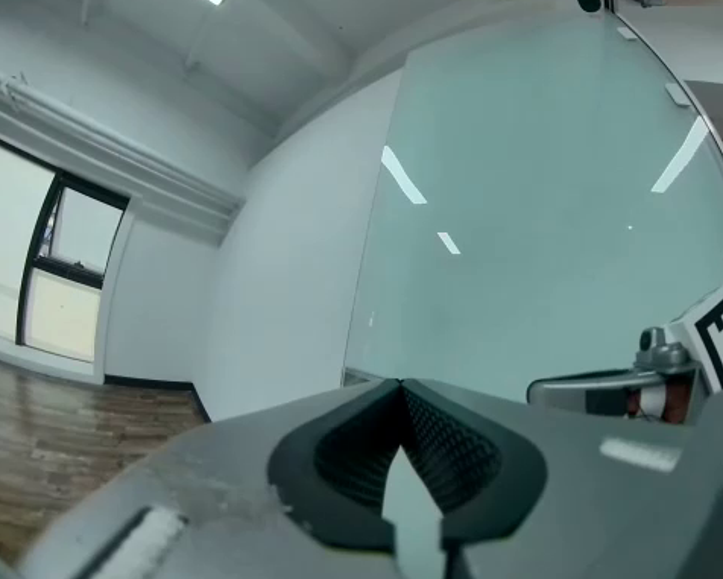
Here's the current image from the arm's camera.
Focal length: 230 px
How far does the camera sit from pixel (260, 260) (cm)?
about 132 cm
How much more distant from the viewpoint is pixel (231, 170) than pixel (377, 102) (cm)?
about 135 cm
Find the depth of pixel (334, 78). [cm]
about 163 cm
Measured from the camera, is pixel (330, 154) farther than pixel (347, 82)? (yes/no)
no
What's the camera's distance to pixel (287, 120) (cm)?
about 231 cm
